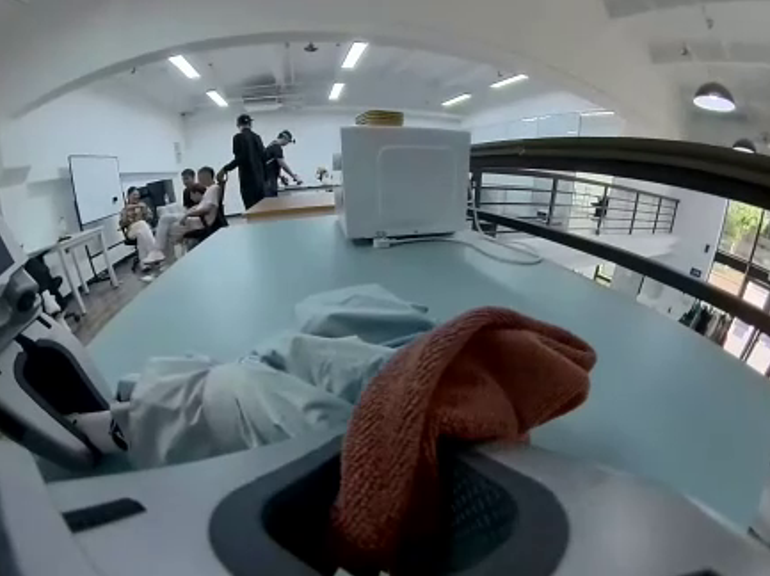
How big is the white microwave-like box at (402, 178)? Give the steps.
Physical span ≈ 24.6 cm
Endpoints: (402, 127), (402, 237)
Span in pixels = 237 − 127 = 110 px
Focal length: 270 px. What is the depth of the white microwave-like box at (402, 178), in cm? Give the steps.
Depth = focal length × physical span / span in pixels = 270 × 24.6 / 110 = 60.4 cm
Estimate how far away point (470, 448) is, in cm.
8.3
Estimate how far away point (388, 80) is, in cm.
463.4
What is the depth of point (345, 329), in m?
0.152
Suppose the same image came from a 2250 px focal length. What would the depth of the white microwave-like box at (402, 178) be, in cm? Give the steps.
Depth = focal length × physical span / span in pixels = 2250 × 24.6 / 110 = 503.2 cm
